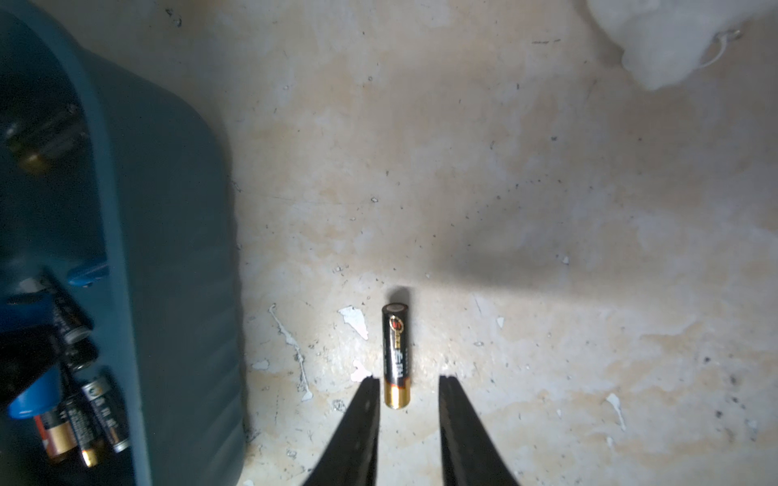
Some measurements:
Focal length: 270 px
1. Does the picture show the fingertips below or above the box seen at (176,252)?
below
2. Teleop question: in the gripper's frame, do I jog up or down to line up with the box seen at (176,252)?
up
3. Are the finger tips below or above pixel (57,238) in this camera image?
below
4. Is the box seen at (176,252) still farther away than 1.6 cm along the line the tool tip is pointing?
yes
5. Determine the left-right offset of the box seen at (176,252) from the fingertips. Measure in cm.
8.8 cm left
